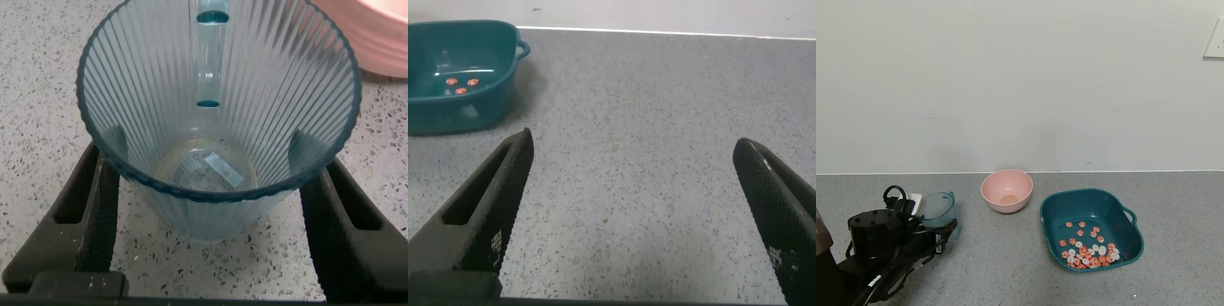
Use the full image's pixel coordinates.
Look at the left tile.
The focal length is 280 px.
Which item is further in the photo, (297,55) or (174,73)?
(174,73)

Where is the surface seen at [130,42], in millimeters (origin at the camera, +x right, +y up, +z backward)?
(-31, 46, -112)

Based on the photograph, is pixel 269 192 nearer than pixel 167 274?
Yes

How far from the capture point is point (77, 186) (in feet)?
0.283

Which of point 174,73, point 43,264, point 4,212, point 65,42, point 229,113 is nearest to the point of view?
point 43,264

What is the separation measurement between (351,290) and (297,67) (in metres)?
0.082

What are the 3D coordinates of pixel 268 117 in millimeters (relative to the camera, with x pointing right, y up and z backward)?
(32, 18, -141)

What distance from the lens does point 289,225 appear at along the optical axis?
0.180m

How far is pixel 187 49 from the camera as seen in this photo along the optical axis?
0.435ft

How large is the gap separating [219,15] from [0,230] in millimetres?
197

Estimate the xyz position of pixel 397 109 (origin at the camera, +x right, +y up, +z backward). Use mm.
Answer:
(143, 33, -214)

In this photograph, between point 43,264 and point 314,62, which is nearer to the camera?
point 43,264

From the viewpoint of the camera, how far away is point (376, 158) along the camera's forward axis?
19.8 cm

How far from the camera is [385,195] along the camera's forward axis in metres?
0.187

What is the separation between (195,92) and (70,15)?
8.14 inches

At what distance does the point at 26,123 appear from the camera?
0.216 metres

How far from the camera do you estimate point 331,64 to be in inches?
3.92

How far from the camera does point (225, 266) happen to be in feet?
0.557

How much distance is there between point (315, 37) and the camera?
4.11 inches

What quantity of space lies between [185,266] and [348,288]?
110mm

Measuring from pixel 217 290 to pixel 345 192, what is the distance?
0.106 m

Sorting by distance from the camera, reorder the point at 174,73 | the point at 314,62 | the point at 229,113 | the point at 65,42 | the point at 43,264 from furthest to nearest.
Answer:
the point at 65,42
the point at 229,113
the point at 174,73
the point at 314,62
the point at 43,264

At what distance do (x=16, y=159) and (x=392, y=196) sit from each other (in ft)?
0.884
